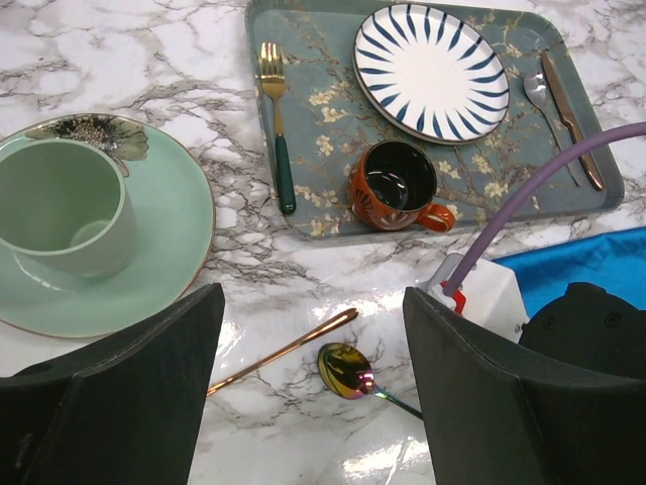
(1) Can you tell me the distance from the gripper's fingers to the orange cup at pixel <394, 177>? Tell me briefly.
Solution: Around 28.1 centimeters, I'd say.
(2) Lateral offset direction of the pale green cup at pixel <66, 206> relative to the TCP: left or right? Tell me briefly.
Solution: Left.
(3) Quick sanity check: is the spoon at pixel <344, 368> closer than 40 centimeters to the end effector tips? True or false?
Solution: True.
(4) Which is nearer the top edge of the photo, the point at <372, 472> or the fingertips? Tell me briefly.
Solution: The fingertips are closer to the top edge than the point at <372, 472>.
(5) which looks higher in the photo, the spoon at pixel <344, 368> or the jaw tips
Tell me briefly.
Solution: The jaw tips are higher in the photo.
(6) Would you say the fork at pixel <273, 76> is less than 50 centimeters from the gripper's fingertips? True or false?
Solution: True.
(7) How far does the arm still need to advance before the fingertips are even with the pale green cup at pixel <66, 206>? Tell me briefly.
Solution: 13.6 centimeters forward.
